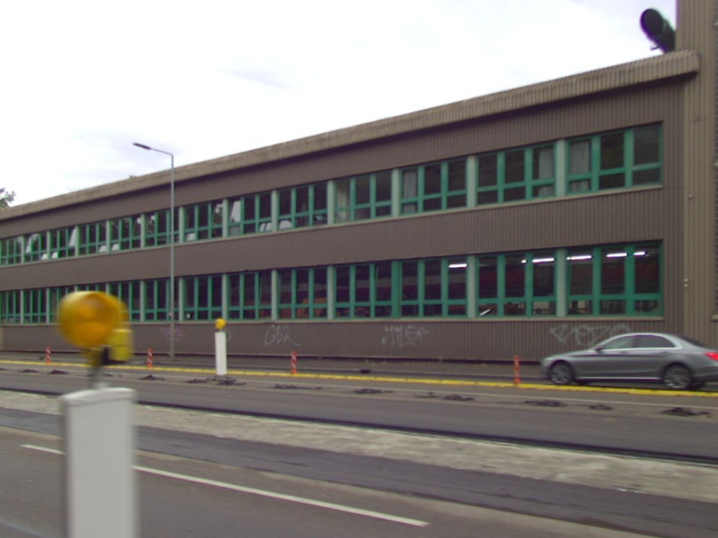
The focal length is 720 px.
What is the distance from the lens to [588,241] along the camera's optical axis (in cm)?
2666

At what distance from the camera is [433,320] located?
30324 millimetres

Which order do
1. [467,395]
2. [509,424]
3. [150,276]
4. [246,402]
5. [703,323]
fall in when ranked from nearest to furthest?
[509,424]
[246,402]
[467,395]
[703,323]
[150,276]

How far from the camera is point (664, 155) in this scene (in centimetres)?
3126

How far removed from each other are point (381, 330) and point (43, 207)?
28996 mm

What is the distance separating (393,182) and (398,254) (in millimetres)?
3042

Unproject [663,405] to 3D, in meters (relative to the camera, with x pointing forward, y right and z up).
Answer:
(13.04, 5.28, -2.34)

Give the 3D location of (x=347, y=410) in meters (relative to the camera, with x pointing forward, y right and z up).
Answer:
(12.12, -0.20, -2.32)

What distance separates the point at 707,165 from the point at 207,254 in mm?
23962

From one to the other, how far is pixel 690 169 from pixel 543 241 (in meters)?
5.27

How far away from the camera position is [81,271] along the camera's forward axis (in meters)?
46.0

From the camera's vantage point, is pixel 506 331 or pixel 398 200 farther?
pixel 398 200

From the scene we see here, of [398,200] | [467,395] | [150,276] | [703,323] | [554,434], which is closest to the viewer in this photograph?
[554,434]

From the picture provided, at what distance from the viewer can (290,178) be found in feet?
116

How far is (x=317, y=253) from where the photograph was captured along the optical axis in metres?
34.1

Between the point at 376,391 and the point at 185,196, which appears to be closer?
the point at 376,391

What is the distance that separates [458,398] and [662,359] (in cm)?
757

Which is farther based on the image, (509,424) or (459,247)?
(459,247)

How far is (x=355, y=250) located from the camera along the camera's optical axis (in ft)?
108

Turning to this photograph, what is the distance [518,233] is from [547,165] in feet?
8.66

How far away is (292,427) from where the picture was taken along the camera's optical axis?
1087 centimetres

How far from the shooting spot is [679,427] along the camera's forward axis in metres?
9.86

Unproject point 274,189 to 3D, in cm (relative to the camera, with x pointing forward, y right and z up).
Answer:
(3607, -425, 382)
